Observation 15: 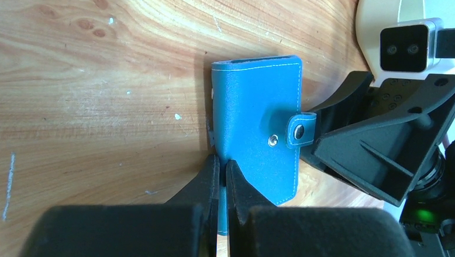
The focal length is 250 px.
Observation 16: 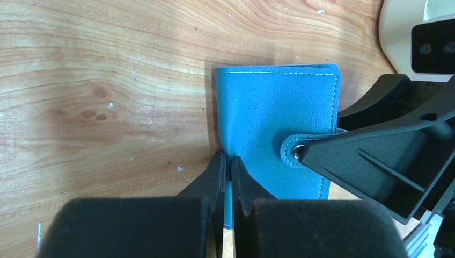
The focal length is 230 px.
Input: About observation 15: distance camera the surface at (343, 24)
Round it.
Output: 26cm.
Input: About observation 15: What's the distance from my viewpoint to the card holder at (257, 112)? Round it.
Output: It's about 15cm away.
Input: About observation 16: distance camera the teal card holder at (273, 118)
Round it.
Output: I'd say 14cm.
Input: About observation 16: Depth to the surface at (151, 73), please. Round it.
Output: 12cm from the camera.
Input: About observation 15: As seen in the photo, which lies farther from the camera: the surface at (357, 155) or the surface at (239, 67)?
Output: Probably the surface at (357, 155).
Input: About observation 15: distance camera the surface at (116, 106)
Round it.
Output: Roughly 11cm.
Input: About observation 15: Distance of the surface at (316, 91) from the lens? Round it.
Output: Around 24cm.
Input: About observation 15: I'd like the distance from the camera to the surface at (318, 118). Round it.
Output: Somewhere near 19cm.
